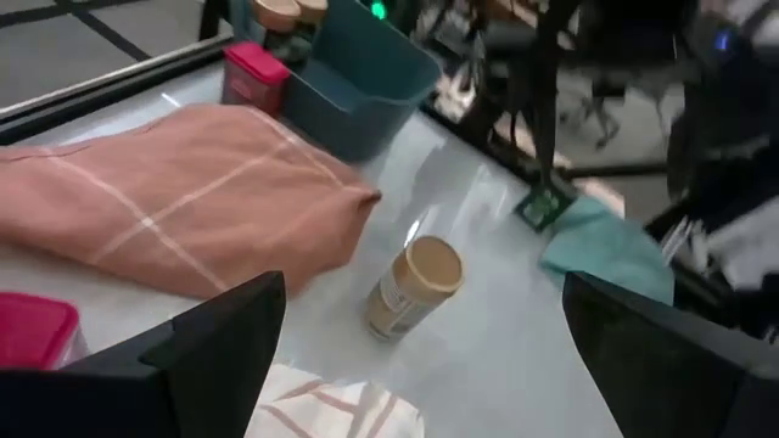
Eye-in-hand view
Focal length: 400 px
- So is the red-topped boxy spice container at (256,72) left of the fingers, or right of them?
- left
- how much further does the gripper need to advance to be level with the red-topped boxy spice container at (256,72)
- approx. 0.385 m
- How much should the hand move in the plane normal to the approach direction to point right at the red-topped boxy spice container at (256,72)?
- left 0.168 m / up 0.064 m
